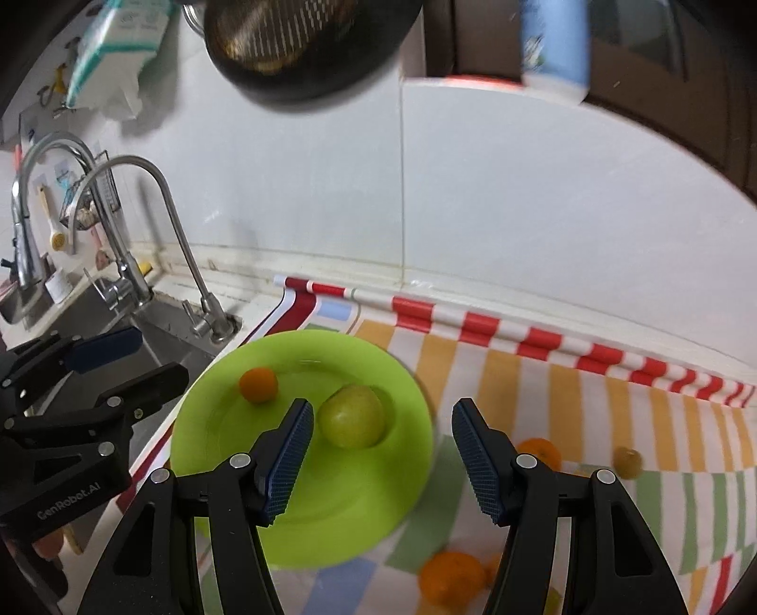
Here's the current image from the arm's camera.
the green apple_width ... 4.9 cm
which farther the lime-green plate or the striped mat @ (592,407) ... The striped mat
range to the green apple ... 19.0 cm
